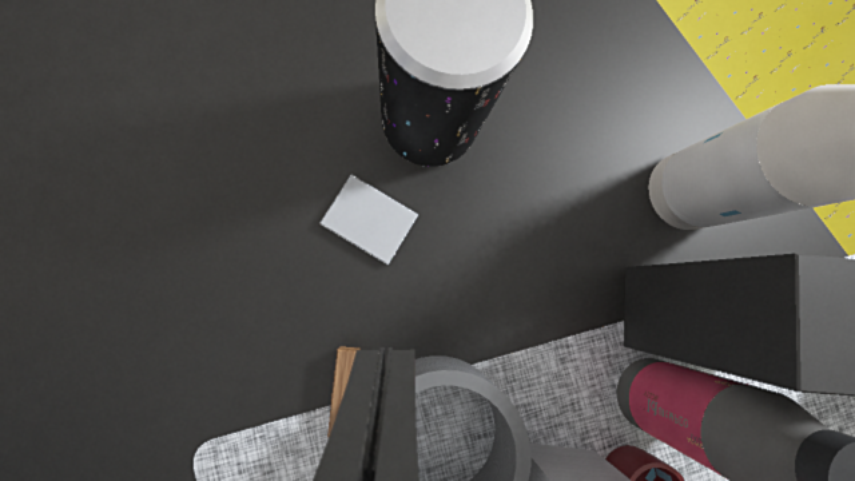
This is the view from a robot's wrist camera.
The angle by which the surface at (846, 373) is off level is 0°.
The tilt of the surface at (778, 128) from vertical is 0°.
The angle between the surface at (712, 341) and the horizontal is 90°.
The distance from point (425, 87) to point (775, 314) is 17.3 cm.
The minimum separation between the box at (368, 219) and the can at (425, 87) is 2.8 cm.
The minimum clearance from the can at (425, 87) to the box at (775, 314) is 13.5 cm.
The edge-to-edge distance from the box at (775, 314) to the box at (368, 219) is 14.8 cm.
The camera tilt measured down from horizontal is 82°.
